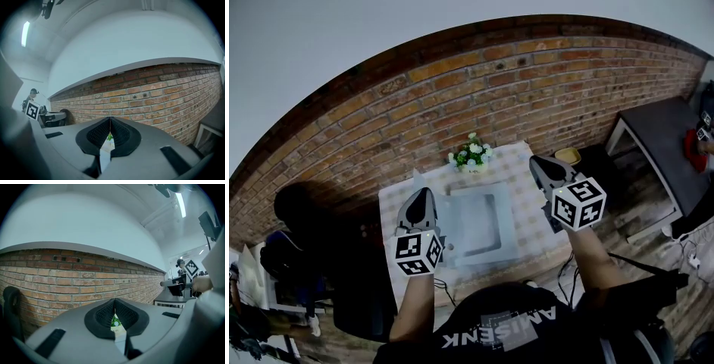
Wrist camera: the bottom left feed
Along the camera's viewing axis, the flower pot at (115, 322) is 31.8 centimetres out.
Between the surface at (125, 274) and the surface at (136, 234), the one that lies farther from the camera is the surface at (136, 234).
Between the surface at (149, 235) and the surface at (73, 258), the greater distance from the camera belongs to the surface at (149, 235).
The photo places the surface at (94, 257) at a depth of 45.5 centimetres.
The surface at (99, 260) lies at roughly 47.8 centimetres from the camera.
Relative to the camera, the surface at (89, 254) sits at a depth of 43.6 centimetres.
